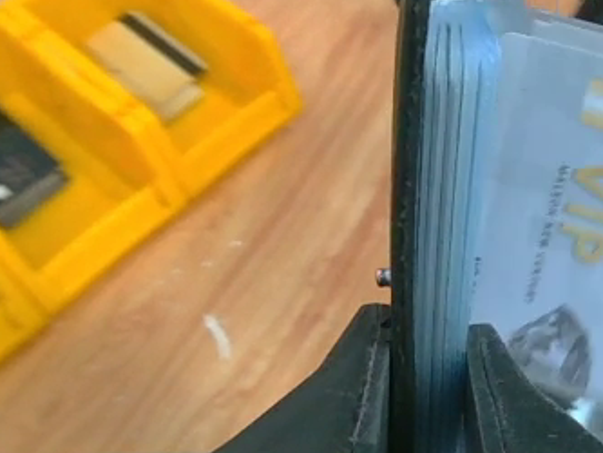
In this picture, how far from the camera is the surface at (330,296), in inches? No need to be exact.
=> 23 inches
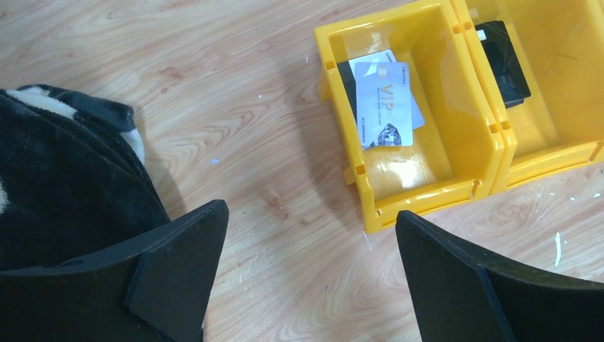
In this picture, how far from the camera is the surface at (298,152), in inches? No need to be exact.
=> 13 inches
